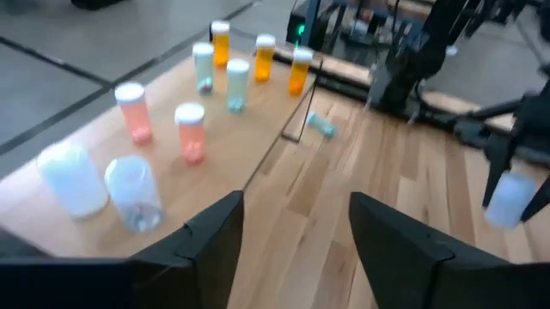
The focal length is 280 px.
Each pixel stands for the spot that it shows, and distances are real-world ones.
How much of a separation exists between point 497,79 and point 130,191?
360.0 centimetres

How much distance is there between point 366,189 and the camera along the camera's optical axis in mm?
496

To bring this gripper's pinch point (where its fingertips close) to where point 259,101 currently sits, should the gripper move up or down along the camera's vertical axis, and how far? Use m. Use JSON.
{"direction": "up", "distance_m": 0.095}

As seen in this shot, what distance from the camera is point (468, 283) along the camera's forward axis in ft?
0.171

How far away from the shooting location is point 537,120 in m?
0.333

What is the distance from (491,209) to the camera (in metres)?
0.349

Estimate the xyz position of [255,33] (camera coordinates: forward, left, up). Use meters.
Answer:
(2.876, 0.219, 1.275)

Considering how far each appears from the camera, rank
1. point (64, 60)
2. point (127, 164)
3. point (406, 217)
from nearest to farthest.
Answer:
point (406, 217) < point (127, 164) < point (64, 60)

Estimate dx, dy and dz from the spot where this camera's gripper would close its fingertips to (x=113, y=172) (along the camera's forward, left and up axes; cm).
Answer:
(9.0, 12.8, 0.8)

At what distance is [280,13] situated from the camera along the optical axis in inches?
131.19

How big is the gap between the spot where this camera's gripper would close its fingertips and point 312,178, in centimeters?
39.0

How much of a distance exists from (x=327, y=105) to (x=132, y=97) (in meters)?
0.483

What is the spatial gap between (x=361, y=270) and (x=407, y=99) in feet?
1.455

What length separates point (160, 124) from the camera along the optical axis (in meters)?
0.325

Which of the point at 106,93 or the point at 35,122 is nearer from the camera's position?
the point at 35,122

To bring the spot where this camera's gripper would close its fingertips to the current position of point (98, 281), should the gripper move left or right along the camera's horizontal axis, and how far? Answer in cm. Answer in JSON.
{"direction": "left", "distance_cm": 3.2}

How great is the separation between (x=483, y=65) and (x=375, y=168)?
3370 mm

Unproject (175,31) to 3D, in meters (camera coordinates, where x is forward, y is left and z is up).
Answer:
(2.684, 0.980, 1.219)

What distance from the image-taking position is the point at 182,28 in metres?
2.747

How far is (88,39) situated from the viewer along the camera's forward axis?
7.775 feet

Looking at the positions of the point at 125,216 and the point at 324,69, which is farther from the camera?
the point at 324,69

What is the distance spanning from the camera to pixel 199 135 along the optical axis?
0.271 metres

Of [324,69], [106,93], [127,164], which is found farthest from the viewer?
[106,93]

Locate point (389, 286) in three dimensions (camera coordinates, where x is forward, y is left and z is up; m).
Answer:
(0.079, -0.032, -0.037)

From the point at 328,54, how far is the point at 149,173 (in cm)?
243.1

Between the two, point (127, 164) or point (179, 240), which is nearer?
point (179, 240)

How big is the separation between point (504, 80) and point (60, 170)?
3.681m
